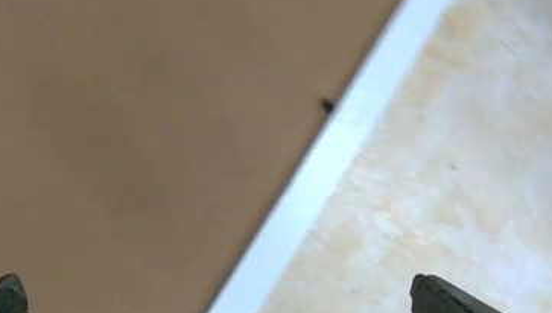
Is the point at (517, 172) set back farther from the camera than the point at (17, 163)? Yes
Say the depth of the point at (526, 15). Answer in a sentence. It's 34 cm away.
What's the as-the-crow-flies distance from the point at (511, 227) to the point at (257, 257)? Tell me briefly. About 13 cm apart.
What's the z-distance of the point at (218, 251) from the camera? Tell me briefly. Around 29 cm.
